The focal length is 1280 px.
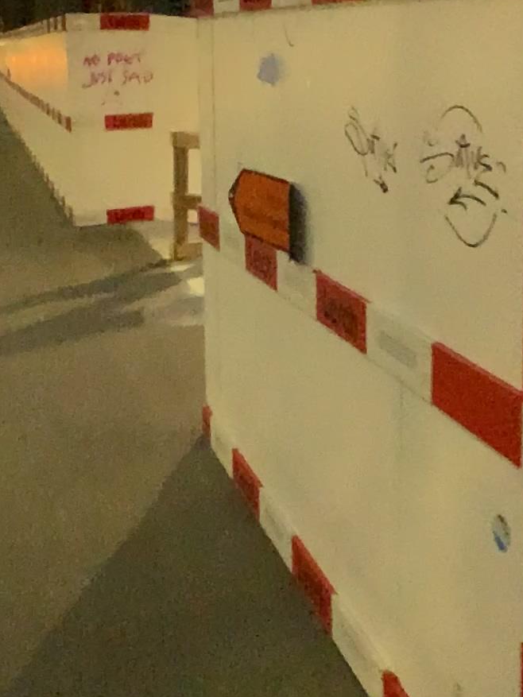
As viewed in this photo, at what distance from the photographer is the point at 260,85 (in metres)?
4.41

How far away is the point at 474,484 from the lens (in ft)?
9.18

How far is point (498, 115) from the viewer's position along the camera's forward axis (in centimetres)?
254

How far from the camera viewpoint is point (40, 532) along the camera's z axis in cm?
485

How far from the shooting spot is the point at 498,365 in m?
2.65

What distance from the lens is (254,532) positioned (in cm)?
479

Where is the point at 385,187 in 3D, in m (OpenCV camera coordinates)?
(0.32, -0.41, 3.24)

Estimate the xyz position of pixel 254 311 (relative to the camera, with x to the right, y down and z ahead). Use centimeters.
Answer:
(-2, -14, 472)

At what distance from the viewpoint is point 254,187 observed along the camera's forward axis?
4.60 metres

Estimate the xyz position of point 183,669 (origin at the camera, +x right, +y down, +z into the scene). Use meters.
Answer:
(-0.23, 0.95, 3.82)

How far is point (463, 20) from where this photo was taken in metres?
2.67

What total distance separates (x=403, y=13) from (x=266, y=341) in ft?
5.86

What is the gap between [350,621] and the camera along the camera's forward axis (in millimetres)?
3821
